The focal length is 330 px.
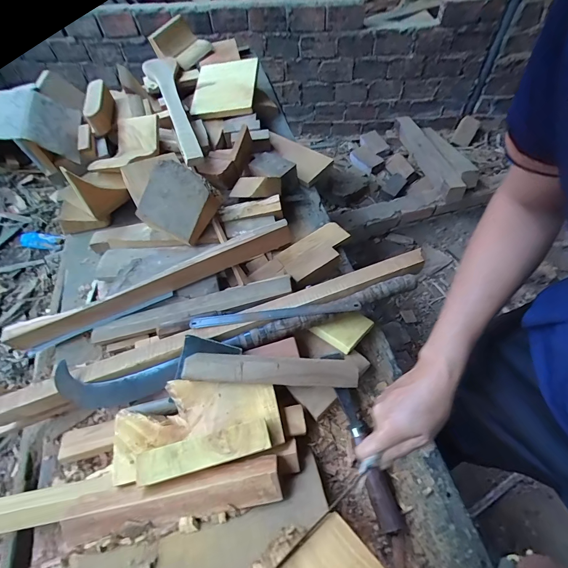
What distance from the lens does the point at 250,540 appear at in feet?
1.289

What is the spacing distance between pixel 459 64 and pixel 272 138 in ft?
4.615

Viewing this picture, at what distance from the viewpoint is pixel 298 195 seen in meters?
0.863

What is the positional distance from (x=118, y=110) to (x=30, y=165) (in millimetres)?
1131

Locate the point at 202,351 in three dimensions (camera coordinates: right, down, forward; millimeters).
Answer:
(-139, 114, 562)

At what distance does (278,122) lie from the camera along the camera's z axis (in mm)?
1069

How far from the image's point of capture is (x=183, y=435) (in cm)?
49.8

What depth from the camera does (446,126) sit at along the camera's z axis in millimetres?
1996

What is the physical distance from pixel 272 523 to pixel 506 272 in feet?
1.316

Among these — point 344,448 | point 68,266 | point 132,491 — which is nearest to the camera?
point 132,491

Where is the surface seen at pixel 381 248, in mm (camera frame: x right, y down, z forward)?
(463, -168, 1569)

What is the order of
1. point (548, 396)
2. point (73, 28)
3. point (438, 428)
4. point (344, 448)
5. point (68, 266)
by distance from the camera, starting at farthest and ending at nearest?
point (73, 28)
point (68, 266)
point (344, 448)
point (438, 428)
point (548, 396)

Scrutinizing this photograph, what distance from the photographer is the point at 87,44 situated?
4.826ft

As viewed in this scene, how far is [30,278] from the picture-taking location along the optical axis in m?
1.431

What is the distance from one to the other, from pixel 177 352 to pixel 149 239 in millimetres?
321

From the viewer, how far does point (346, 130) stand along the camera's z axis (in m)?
2.051

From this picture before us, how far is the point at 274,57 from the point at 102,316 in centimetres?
163.4

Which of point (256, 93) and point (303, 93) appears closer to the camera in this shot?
point (256, 93)

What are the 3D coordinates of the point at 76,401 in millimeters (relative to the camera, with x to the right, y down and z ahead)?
(-337, 191, 539)

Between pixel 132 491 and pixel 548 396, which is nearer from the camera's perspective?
pixel 548 396

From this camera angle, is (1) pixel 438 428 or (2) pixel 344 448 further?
(2) pixel 344 448

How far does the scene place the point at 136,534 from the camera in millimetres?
425

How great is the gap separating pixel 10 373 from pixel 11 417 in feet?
2.945
